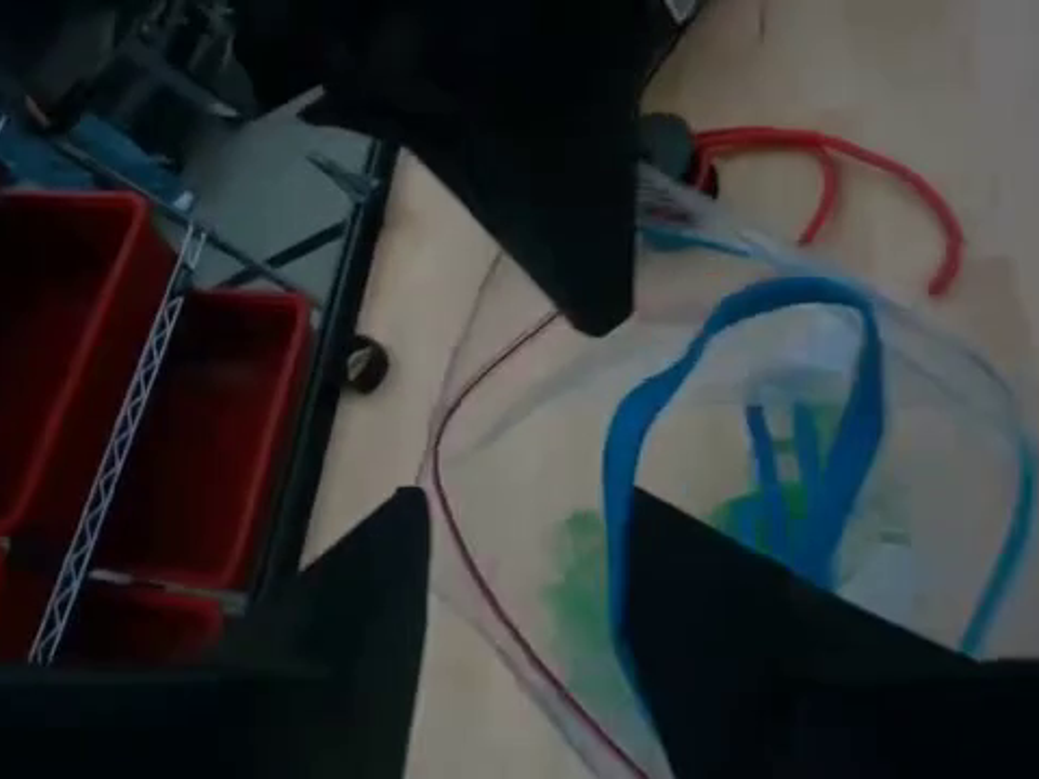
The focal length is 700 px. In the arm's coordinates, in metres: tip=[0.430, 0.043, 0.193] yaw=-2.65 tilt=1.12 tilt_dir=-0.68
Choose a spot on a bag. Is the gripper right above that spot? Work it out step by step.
Bag: at (704, 403)
Going straight down, the gripper lands at: (861, 717)
Gap right in the picture ≈ -0.023 m
Gap up in the picture ≈ 0.131 m
Picture right, in the arm's axes = (cos(yaw), sin(yaw)) = (cos(-2.65), sin(-2.65)) = (-0.882, -0.472)
Picture up, in the arm's axes = (-sin(yaw), cos(yaw)) = (0.472, -0.882)
Move = gap right × picture right + gap up × picture up = -0.023 × (-0.882, -0.472) + 0.131 × (0.472, -0.882) = (0.082, -0.105) m
Target = tip + move = (0.430, 0.043) + (0.082, -0.105) = (0.512, -0.062) m
Distance to move = √(0.082² + (-0.105)²) = 0.133 m
Lined up (within 0.02 m)? 0.133 ≥ 0.02, so no
